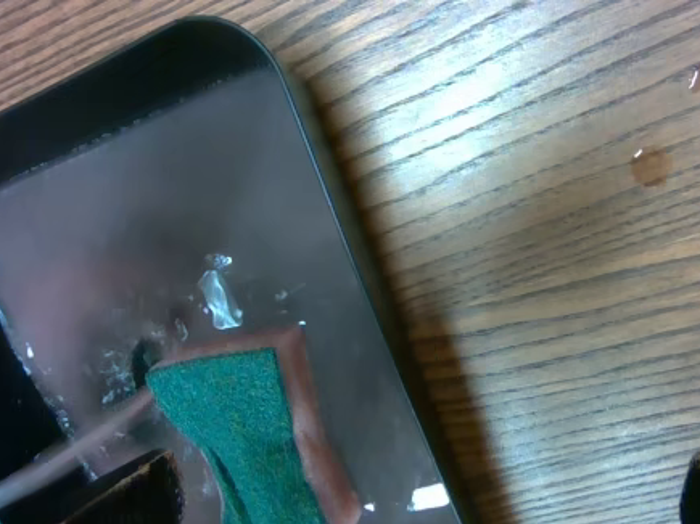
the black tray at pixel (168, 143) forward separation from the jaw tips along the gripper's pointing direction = 13cm
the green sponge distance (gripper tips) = 12cm
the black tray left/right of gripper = Left
